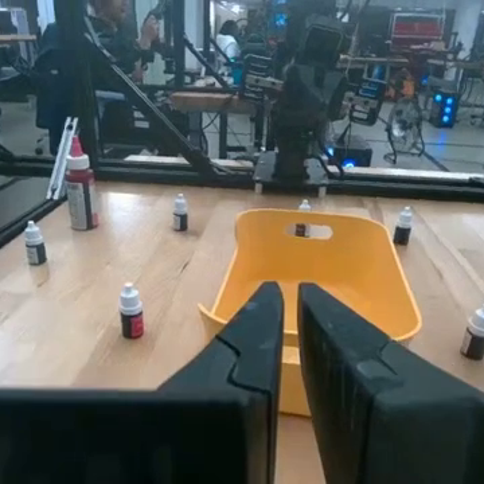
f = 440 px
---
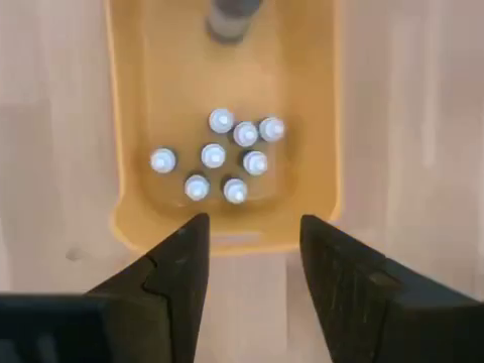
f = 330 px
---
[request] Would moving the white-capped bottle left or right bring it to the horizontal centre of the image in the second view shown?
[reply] right
